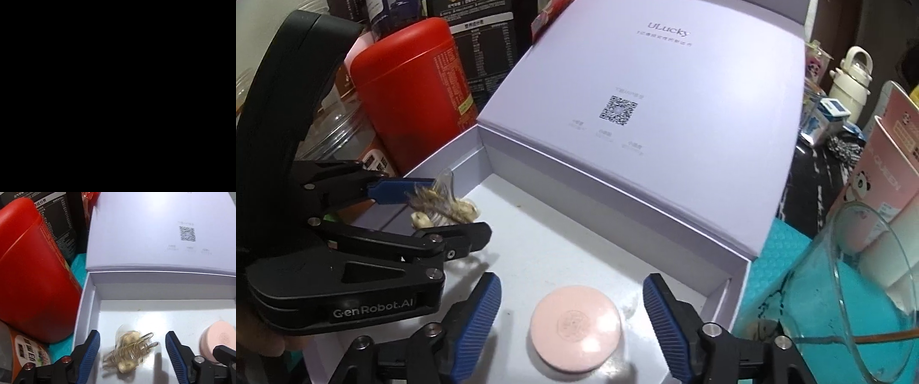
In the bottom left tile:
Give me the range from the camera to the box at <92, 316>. 14.1 cm
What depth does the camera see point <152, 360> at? 13.0 cm
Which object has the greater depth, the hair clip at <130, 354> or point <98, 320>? point <98, 320>
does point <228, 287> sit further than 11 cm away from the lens yep
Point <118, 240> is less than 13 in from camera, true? yep
